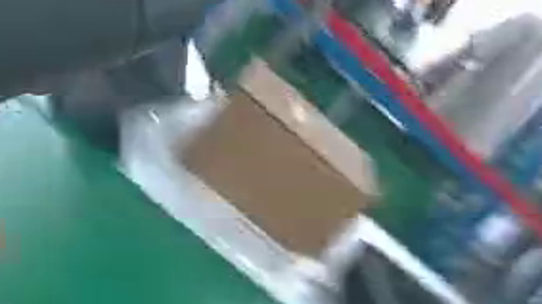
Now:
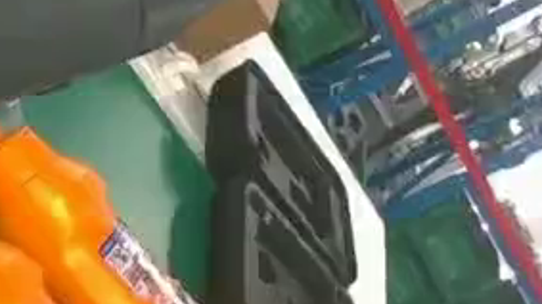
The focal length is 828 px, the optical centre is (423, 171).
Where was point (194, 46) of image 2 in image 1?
[302, 244]
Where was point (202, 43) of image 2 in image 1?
[316, 242]
